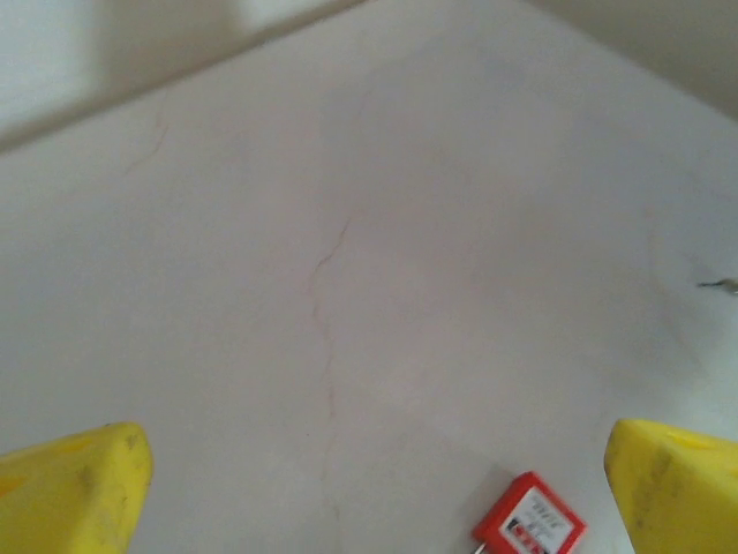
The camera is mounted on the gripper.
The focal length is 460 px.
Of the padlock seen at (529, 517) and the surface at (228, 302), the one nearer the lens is the padlock seen at (529, 517).
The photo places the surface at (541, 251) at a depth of 35.5 cm.
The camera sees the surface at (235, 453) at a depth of 25.3 cm.
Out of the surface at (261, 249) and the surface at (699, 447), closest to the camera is the surface at (699, 447).
